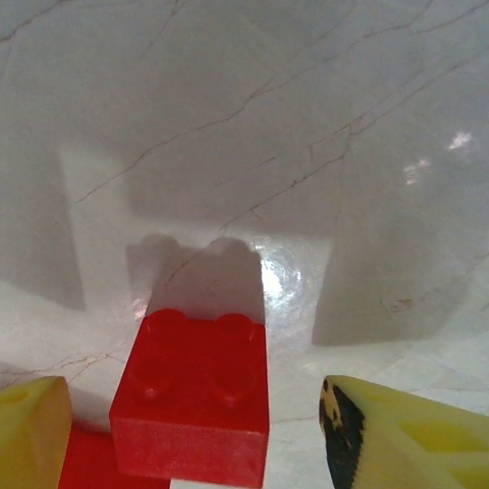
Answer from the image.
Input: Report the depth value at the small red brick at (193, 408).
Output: 0.079 m from the camera.
